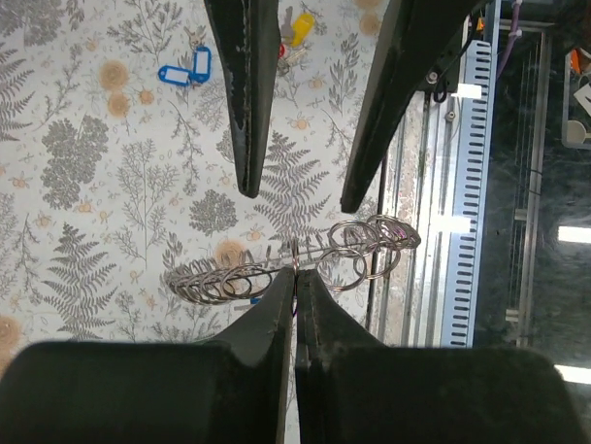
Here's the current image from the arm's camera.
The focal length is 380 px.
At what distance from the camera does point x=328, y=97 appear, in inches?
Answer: 19.4
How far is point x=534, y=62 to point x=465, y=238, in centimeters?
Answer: 24.8
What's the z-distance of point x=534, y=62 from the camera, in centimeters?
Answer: 48.2
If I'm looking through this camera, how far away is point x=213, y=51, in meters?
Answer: 0.502
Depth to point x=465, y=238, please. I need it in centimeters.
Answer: 47.0
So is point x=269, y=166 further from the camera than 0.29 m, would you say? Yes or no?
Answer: Yes.
